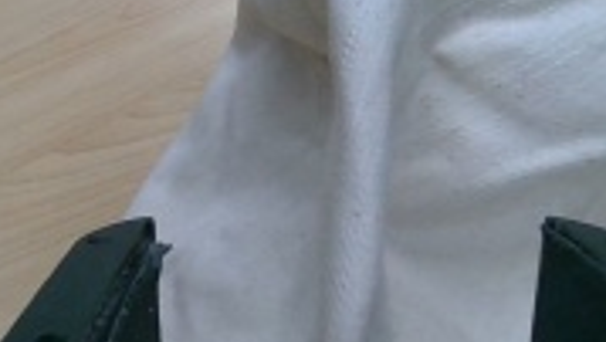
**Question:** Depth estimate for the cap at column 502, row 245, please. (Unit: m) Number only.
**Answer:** 0.181

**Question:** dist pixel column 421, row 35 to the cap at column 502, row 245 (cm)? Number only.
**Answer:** 5.6

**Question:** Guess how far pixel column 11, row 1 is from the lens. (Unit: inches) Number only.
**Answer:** 12.5

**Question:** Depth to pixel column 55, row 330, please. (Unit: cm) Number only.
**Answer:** 7.2

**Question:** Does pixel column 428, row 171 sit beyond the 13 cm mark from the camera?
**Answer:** yes

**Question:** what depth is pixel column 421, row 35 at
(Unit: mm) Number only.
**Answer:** 164

